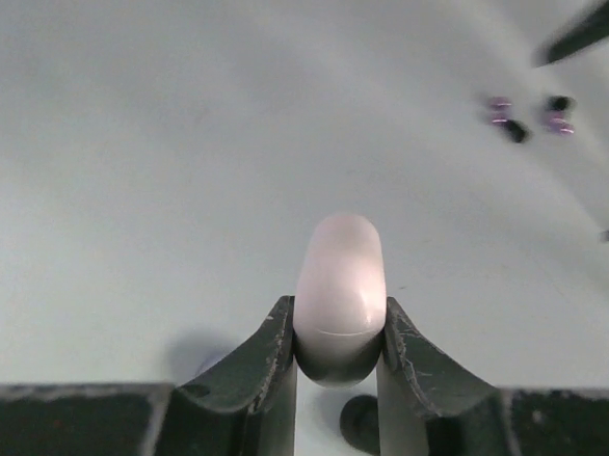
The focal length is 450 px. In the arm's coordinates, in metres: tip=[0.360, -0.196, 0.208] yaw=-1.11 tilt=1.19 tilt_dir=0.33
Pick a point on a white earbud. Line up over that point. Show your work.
White earbud: pixel (340, 306)
Going straight down, the gripper lands at: (343, 307)
Error right in the picture ≈ -0.013 m
Error up in the picture ≈ -0.007 m
Picture right, in the arm's axes = (cos(yaw), sin(yaw)) = (cos(-1.11), sin(-1.11)) = (0.445, -0.896)
Picture up, in the arm's axes = (-sin(yaw), cos(yaw)) = (0.896, 0.445)
Move = error right × picture right + error up × picture up = -0.013 × (0.445, -0.896) + (-0.007) × (0.896, 0.445) = (-0.012, 0.009) m
New position = tip + move = (0.360, -0.196) + (-0.012, 0.009) = (0.348, -0.187) m
Distance to move = √((-0.012)² + 0.009²) = 0.015 m
Lined up before the move (within 0.02 m)? 0.015 < 0.02, so yes
